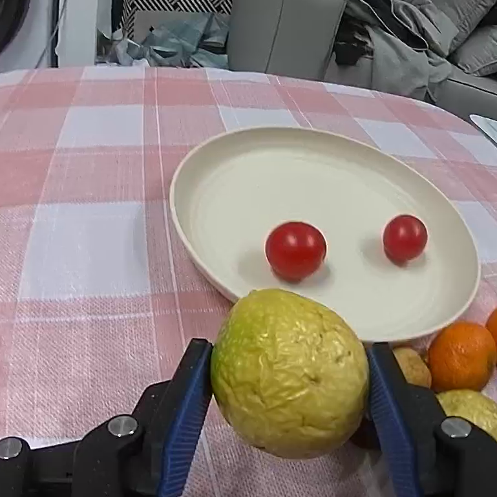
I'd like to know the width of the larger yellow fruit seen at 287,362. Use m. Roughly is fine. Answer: 0.05 metres wide.
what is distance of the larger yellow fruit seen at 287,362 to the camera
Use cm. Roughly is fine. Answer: Its depth is about 10 centimetres.
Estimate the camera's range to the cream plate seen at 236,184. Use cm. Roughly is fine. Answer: Roughly 27 centimetres from the viewpoint.
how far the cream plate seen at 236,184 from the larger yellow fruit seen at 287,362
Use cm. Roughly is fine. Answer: They're about 18 centimetres apart.
